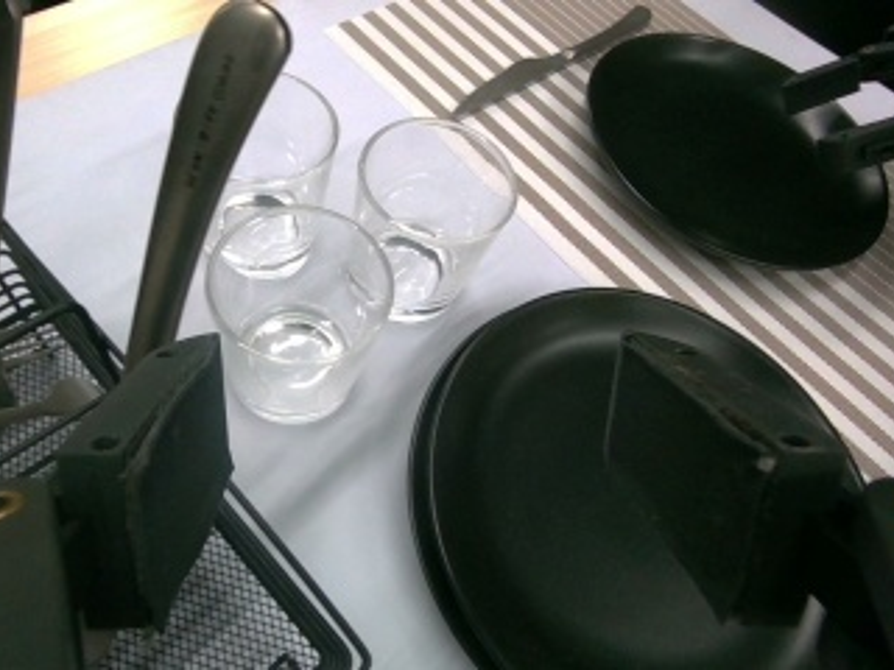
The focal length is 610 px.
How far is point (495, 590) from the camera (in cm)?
24.9
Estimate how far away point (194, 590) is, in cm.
25.7
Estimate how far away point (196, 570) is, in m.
0.26
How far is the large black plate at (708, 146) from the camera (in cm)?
39.0
